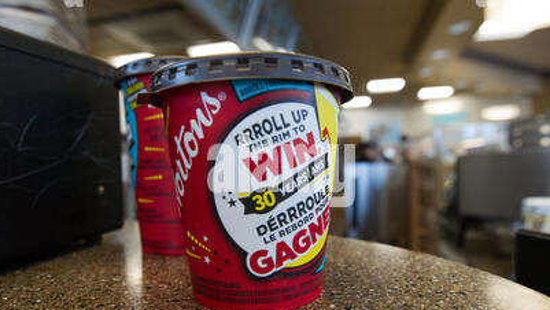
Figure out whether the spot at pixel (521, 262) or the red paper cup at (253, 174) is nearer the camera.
the red paper cup at (253, 174)
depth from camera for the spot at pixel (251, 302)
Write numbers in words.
eight inches
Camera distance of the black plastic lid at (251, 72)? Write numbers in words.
seven inches
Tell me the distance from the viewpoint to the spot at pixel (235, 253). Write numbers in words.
eight inches
